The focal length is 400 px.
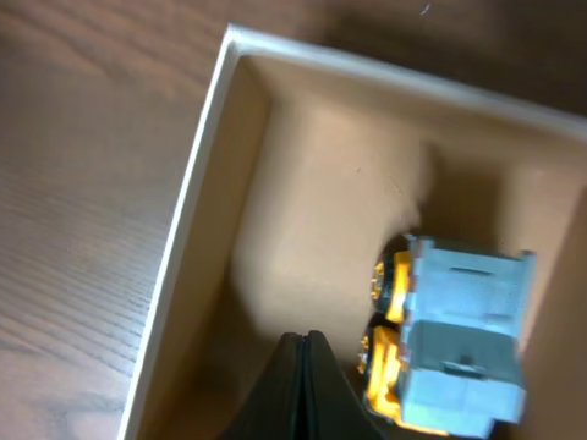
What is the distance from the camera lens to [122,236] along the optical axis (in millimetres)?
245

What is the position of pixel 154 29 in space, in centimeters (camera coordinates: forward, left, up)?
(23.1, 8.1, 11.1)

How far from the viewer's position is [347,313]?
0.774 feet

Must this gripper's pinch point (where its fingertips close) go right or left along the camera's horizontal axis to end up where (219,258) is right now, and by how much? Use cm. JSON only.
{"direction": "left", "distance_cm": 4.1}

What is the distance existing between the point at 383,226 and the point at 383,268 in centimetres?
3.3

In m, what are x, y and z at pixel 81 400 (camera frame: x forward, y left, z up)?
(0.258, 0.138, -0.117)

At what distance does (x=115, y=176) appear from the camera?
24.1cm

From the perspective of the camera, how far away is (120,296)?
24.9cm

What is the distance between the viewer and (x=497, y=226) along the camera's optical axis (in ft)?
0.733

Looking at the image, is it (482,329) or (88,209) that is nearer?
(482,329)

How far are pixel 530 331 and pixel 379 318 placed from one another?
0.288 feet

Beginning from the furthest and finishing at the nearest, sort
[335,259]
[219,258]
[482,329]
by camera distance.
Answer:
[335,259] → [219,258] → [482,329]

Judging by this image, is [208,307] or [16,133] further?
[16,133]

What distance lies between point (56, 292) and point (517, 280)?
0.260m

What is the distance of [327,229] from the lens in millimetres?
232

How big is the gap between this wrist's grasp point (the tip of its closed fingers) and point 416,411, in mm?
92

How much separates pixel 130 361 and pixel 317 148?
178 mm

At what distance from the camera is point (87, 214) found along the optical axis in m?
0.245

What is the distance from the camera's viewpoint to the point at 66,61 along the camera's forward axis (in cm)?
23.7

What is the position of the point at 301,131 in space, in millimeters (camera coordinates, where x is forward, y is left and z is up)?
(228, -5, 51)

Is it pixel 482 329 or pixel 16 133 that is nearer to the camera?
pixel 482 329

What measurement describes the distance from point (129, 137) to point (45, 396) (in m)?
0.178

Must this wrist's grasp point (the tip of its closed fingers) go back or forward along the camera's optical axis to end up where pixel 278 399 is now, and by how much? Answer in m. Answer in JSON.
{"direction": "back", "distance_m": 0.033}

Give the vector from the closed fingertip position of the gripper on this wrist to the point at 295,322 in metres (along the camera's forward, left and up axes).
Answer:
(0.144, 0.000, -0.027)

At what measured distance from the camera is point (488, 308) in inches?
6.49

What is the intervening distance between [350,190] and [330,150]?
0.025 metres

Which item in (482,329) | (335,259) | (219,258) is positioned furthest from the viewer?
(335,259)
